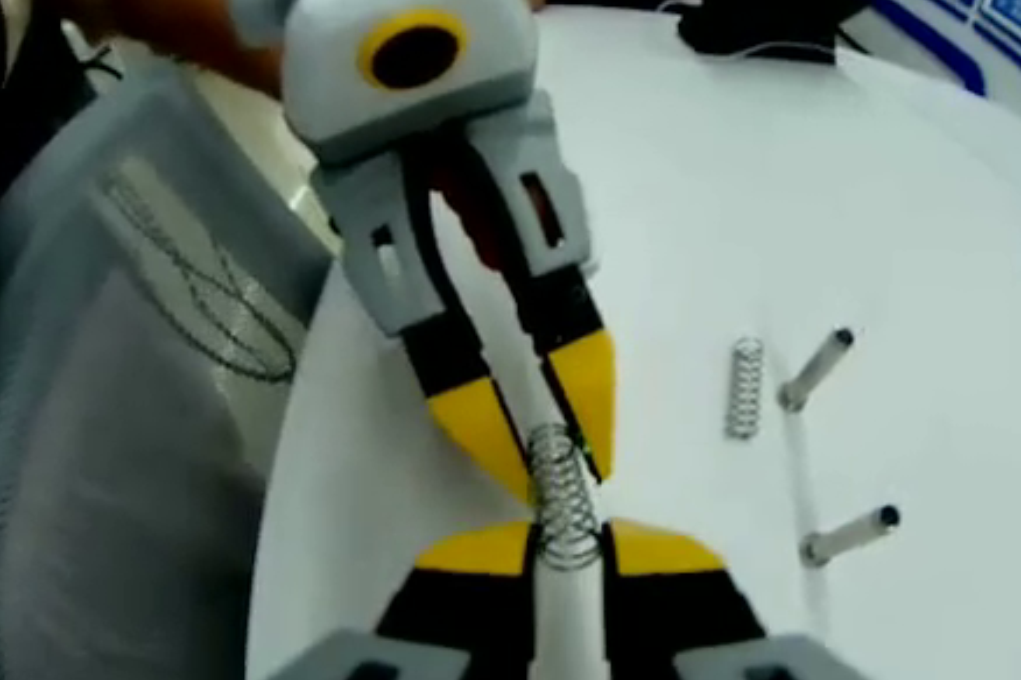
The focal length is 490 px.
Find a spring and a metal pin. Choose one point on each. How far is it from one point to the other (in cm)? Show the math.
Spring: at (555, 466), depth ≈ 13.8 cm
Metal pin: at (793, 392), depth ≈ 22.2 cm
Offset in the image plane ≈ 11.5 cm
Depth offset = 22.2 − 13.8 = 8.4 cm
Distance = √(offset in the image plane² + depth offset²) = √(11.5² + 8.4²) = 14.2 cm
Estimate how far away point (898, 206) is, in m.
0.35
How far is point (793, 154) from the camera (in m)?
0.38
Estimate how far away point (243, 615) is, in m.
0.18
